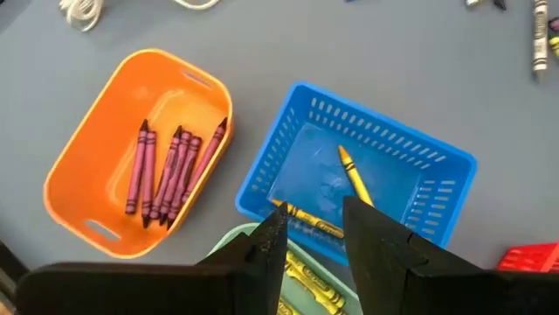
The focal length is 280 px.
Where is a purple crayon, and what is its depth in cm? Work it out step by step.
Location: (141, 148)
Endpoints: (129, 213), (146, 120)
Span in pixels = √((146 − 129)² + (213 − 120)²) = 95 px
Physical span ≈ 8.9 cm
Distance = focal length × physical span / span in pixels = 280 × 8.9 / 95 = 26.2 cm
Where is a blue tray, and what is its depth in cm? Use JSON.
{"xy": [416, 171], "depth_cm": 26.0}
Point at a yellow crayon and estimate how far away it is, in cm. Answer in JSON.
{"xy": [306, 217], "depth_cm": 25.2}
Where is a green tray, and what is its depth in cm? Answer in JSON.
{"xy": [295, 296], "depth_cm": 25.1}
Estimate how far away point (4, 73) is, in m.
0.29
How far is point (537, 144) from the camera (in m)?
0.26
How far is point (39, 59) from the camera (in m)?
0.30
